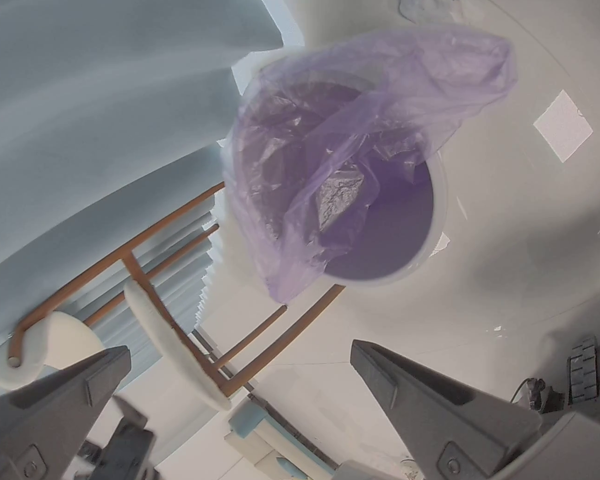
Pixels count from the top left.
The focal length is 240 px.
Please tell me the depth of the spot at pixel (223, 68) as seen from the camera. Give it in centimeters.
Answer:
approximately 41.2 cm
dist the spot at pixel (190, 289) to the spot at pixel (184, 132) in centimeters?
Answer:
approximately 88.2 cm
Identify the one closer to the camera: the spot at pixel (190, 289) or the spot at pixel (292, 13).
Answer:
the spot at pixel (292, 13)
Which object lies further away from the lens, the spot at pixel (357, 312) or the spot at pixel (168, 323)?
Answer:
the spot at pixel (357, 312)
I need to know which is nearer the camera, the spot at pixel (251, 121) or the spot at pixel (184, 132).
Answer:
the spot at pixel (251, 121)
